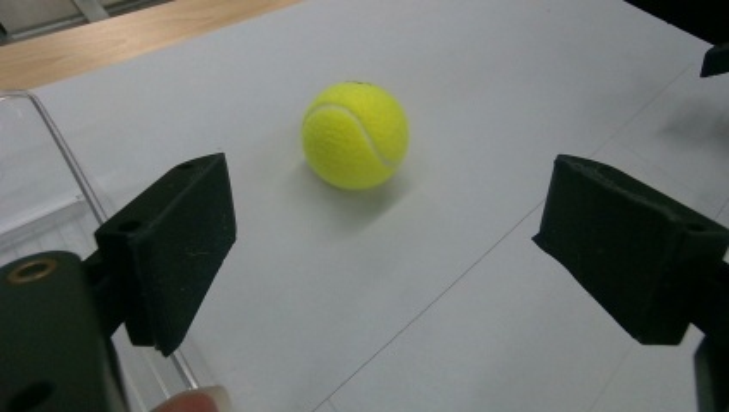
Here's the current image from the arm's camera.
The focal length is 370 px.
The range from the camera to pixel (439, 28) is 15 inches.
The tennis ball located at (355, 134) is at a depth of 8 inches.
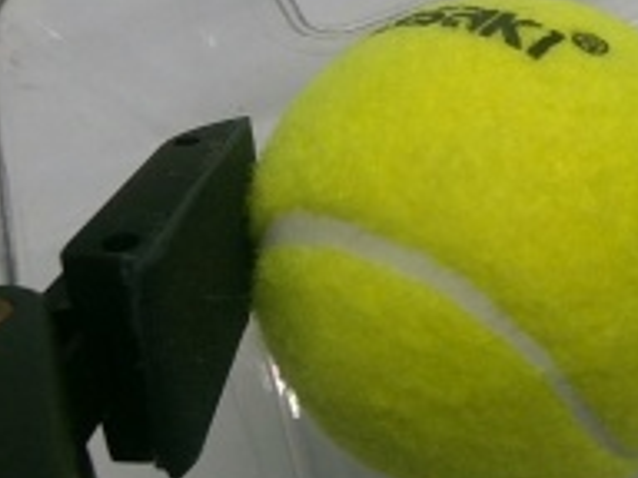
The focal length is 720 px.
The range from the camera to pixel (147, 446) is 3 inches.
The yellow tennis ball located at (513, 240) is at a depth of 3 inches.
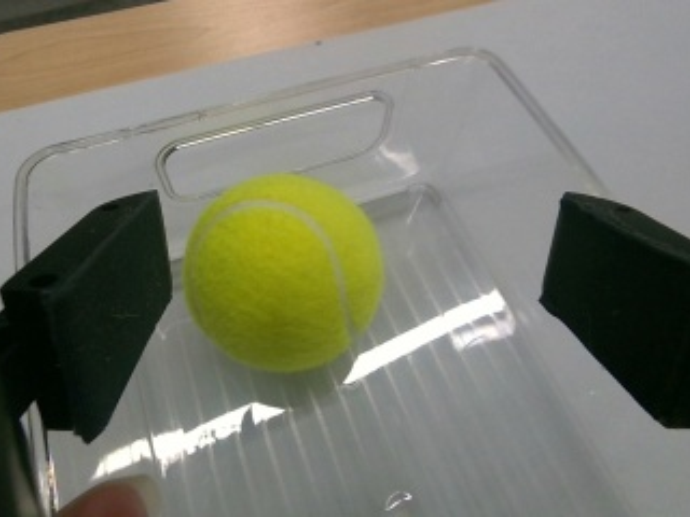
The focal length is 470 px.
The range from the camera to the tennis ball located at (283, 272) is 5 inches.
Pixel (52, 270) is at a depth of 3 inches.
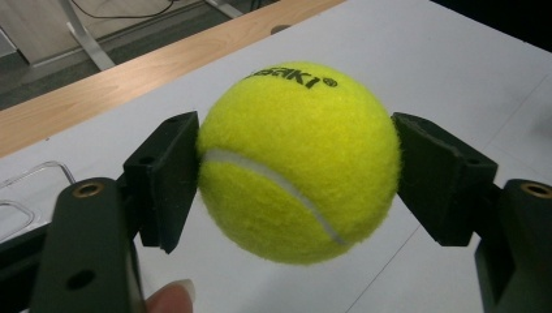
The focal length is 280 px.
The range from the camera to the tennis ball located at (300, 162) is 3 inches.
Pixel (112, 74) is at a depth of 15 inches.
